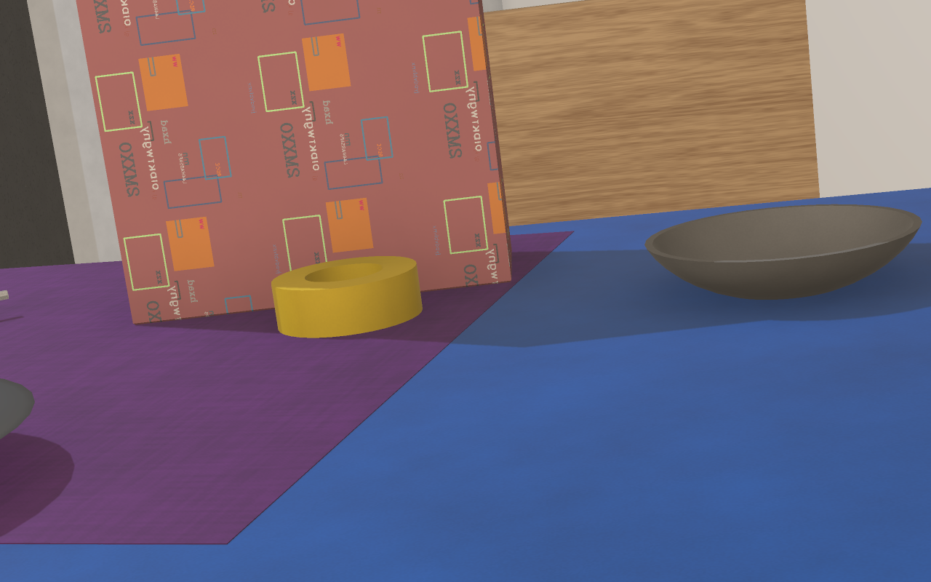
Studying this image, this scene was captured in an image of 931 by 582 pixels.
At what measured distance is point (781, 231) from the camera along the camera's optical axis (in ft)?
1.99

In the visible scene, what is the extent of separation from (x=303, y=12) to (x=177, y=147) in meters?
0.08

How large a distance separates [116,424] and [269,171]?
166 millimetres

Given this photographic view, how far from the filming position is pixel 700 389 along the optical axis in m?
0.45

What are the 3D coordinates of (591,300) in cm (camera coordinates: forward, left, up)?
(58.2, -4.9, -0.4)

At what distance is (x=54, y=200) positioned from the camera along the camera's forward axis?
12.548 ft

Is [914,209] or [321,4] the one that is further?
[914,209]

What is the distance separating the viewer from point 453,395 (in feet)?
1.57

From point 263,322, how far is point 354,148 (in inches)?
3.23

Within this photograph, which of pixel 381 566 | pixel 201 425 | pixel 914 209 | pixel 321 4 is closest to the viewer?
pixel 381 566

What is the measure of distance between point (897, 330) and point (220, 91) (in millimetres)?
292

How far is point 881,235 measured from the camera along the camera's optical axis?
575 millimetres

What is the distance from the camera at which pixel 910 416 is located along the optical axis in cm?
40.3

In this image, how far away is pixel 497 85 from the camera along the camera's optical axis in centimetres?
219.4

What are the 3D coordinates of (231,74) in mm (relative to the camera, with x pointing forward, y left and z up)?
(616, 97, 90)

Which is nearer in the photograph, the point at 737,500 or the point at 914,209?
the point at 737,500

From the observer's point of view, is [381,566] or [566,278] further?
[566,278]

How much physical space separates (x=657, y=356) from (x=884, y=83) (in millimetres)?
3869

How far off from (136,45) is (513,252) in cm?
19.6

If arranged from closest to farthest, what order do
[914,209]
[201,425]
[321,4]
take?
[201,425], [321,4], [914,209]

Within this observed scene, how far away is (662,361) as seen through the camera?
48.5 cm

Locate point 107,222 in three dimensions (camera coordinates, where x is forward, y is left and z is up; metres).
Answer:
(4.204, 1.013, 0.194)

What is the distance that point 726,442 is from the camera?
401mm
